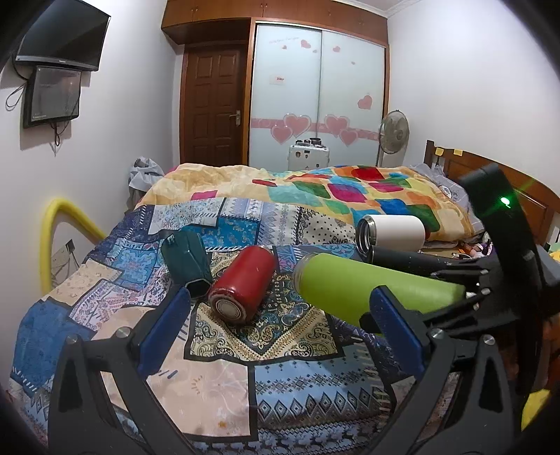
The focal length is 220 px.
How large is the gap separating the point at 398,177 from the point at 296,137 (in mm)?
1287

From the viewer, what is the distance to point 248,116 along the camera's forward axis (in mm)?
1916

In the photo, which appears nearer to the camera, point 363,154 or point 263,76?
point 263,76

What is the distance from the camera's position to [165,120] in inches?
82.99

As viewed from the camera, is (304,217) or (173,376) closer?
(173,376)

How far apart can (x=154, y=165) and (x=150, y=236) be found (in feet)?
4.29

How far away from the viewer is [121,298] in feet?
1.16

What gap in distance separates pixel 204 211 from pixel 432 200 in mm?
1022

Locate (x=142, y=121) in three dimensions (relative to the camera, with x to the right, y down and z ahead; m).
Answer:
(-1.308, -0.986, 1.551)

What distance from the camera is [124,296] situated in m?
0.36

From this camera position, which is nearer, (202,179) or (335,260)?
(335,260)

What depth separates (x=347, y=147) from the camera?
214.9 cm

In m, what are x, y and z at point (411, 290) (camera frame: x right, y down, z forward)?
(0.104, 0.052, 0.143)

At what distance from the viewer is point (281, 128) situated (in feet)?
6.66

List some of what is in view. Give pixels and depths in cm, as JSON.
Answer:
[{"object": "wardrobe", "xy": [318, 87], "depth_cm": 185.9}, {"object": "red cup", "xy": [242, 287], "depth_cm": 23.4}, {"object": "white cup", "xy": [390, 232], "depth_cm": 35.8}, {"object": "dark green faceted cup", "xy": [187, 264], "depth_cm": 27.0}, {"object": "bright multicoloured quilt", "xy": [349, 190], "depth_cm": 89.1}, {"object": "bedspread", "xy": [223, 385], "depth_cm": 15.9}]

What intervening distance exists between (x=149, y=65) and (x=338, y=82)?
196.8cm

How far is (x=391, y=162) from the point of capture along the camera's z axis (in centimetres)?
205.1

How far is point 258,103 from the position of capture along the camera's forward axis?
1.90 meters
